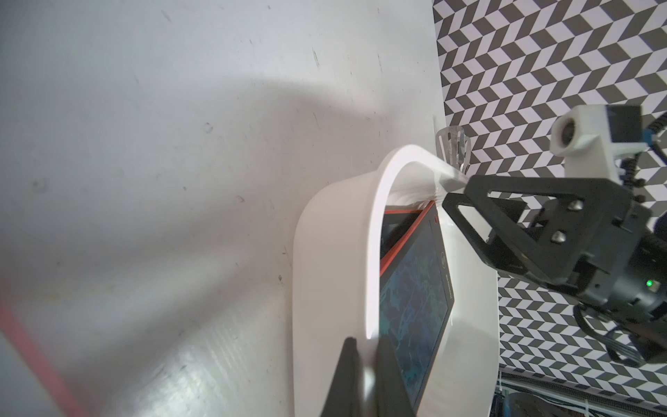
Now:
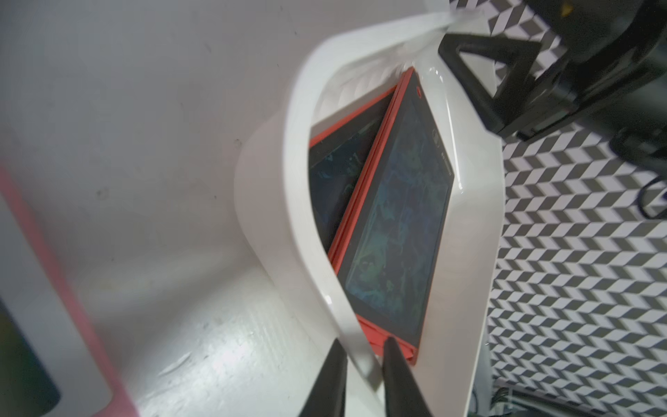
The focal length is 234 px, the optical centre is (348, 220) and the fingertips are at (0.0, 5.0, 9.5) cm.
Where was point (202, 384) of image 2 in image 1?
[180, 397]
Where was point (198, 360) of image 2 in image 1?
[173, 371]
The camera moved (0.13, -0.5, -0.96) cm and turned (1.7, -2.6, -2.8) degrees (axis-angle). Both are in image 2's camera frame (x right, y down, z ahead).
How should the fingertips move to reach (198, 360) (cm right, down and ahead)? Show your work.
In image 1: (173, 371)
Lens distortion: small, but non-square pixels can throw off triangulation
Estimated depth ≈ 10.7 cm
Right of the camera ≈ -7.0 cm
Down from the camera ≈ 6.0 cm
Offset = (right, down, depth) − fingertips = (-7.0, 6.0, 10.7) − (0.0, 5.0, 9.5) = (-7.0, 1.0, 1.2) cm
If I closed now, would that point be between the fingertips? no
